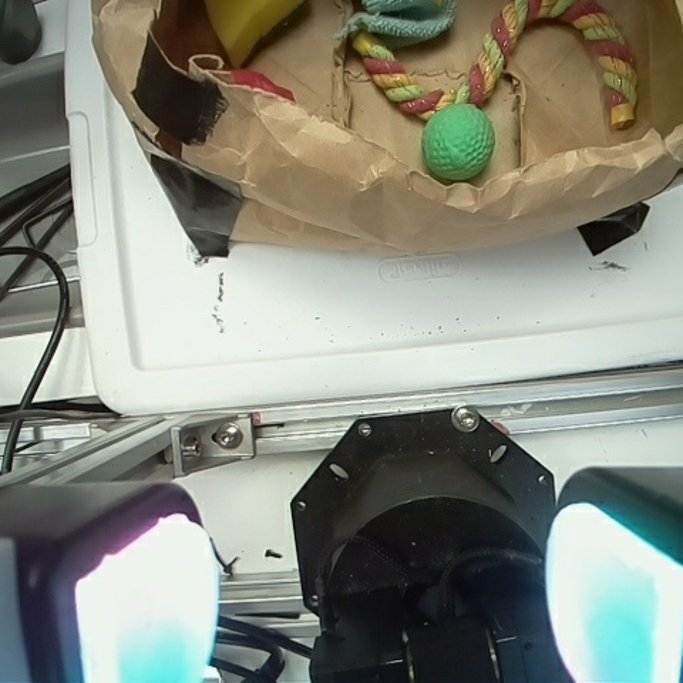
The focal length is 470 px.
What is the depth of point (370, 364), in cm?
28.3
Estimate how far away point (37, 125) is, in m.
0.361
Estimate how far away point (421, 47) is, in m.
0.280
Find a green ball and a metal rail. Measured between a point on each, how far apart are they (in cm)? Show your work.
Green ball: at (461, 144), depth: about 24.9 cm
Metal rail: at (530, 413), depth: about 28.1 cm
Difference in the image plane: about 15.6 cm
Depth difference = 28.1 - 24.9 = 3.2 cm
Straight-line distance = sqrt(difference in the image plane^2 + depth difference^2) = sqrt(15.6^2 + 3.2^2) = 15.9 cm
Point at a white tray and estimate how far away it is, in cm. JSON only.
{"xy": [431, 312], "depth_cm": 28.0}
